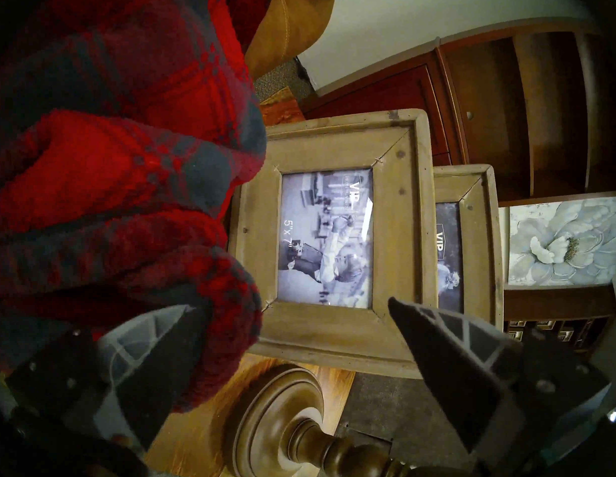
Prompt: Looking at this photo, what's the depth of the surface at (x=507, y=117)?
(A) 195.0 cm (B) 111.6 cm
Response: (B) 111.6 cm

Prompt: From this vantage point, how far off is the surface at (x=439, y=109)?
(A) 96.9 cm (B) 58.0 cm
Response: (A) 96.9 cm

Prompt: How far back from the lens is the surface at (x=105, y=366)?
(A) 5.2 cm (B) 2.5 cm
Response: (A) 5.2 cm

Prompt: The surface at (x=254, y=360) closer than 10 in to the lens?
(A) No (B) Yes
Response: (A) No

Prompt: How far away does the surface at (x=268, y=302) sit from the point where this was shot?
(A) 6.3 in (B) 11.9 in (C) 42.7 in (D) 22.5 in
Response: (B) 11.9 in

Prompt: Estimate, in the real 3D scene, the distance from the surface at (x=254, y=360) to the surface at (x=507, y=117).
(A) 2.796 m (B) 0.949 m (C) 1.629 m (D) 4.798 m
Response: (C) 1.629 m

